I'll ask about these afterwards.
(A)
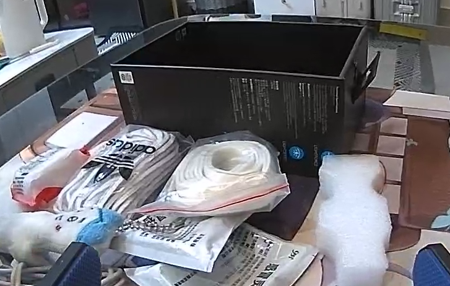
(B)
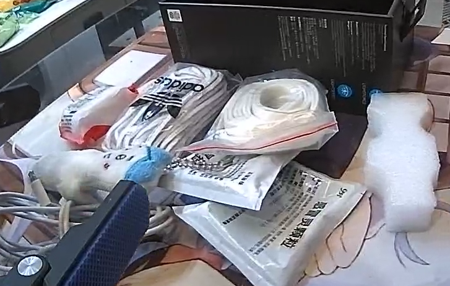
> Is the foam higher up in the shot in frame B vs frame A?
yes
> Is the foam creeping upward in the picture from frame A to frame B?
yes
